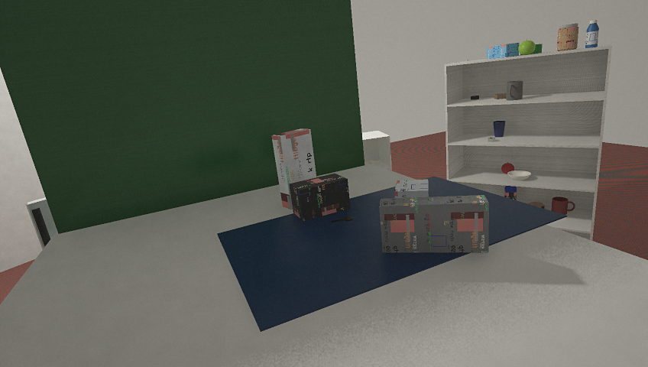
Query: I'd like the distance from the camera to the surface at (299, 206). In centimeters, please. Number only.
Result: 82.3
Query: What's the length of the vector from the box at (412, 189) to the surface at (388, 323) (centimeters)? Number only.
Result: 43.8
Query: What is the depth value of the surface at (315, 194) (centimeters)? Number only.
Result: 82.3
